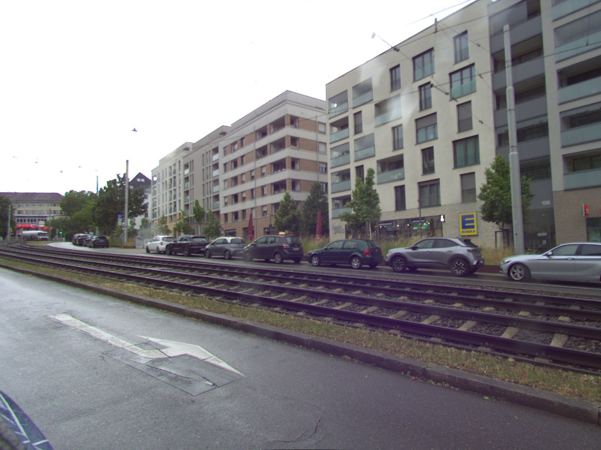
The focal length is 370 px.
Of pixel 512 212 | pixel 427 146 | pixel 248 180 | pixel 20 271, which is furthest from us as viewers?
pixel 248 180

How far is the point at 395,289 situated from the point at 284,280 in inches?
137

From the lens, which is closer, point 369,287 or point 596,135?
point 369,287

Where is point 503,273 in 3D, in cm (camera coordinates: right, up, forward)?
(751, -173, 1375)

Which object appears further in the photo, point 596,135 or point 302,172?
point 302,172

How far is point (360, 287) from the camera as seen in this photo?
33.2ft

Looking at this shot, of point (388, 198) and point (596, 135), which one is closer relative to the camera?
point (596, 135)

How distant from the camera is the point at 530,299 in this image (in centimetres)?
876

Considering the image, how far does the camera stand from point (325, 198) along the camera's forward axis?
48819mm

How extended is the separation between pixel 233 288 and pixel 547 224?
28.0 meters

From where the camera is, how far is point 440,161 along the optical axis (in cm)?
3202

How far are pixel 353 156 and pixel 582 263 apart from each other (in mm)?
29873

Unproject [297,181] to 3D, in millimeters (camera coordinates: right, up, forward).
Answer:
(-383, 5861, 51881)

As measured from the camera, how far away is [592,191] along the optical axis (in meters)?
23.4

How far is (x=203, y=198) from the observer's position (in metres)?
73.2

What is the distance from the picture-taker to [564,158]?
81.8ft

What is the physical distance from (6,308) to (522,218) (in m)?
19.0

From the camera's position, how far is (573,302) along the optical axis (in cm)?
817

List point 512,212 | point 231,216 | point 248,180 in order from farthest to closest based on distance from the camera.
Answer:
point 231,216
point 248,180
point 512,212

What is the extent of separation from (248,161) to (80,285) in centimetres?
5046

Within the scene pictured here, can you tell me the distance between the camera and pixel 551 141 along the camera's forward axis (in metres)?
25.2

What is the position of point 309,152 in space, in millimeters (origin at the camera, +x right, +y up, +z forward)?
(1261, 9947, 52809)

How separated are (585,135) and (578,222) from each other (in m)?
5.42
